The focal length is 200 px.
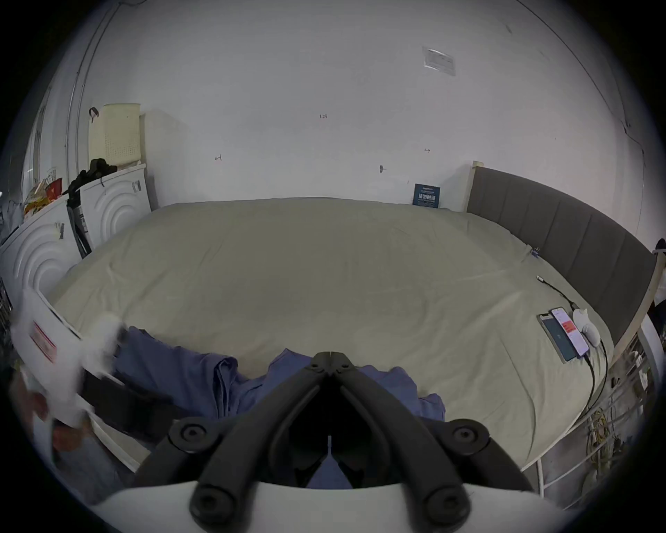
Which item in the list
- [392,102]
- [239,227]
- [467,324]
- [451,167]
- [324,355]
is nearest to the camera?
[324,355]

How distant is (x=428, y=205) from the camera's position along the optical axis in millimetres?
1102

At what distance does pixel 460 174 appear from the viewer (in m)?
0.980

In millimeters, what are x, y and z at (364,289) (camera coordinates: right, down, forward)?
(57, 41, 362)

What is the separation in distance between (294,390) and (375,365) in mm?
197

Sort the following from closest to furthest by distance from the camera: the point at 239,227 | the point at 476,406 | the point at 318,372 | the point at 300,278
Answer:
1. the point at 318,372
2. the point at 476,406
3. the point at 300,278
4. the point at 239,227

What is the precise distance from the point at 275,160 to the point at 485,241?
3.587 ft

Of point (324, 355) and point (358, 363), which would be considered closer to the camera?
point (324, 355)

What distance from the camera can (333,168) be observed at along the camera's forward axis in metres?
1.009

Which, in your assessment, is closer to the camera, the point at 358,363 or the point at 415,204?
the point at 358,363

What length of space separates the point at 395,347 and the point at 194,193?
4.665 feet

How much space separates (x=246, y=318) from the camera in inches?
11.23

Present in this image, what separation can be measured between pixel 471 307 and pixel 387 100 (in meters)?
1.096

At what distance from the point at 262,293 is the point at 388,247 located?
1.101 ft

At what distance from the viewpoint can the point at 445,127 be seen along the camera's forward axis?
0.844m

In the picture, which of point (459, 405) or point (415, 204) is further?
point (415, 204)

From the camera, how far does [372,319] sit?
0.988 ft

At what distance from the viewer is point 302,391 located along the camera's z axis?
0.218 ft

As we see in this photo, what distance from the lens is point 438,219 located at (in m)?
0.773

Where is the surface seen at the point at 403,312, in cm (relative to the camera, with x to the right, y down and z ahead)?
(11.9, 7.7, 31.4)

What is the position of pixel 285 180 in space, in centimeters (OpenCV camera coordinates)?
(-27.1, -49.6, 103.8)

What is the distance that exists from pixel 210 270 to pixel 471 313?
0.547 meters

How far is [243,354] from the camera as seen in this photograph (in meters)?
0.233
